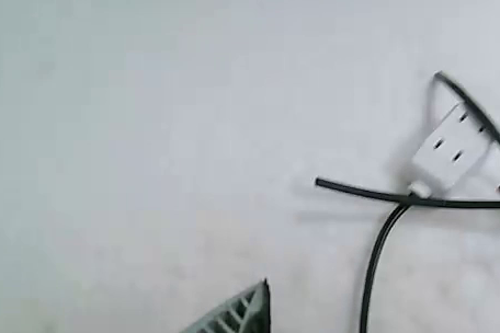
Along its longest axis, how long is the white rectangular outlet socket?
42 mm
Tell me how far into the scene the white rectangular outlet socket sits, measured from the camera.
239 mm
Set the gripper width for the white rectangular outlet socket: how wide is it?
25 mm
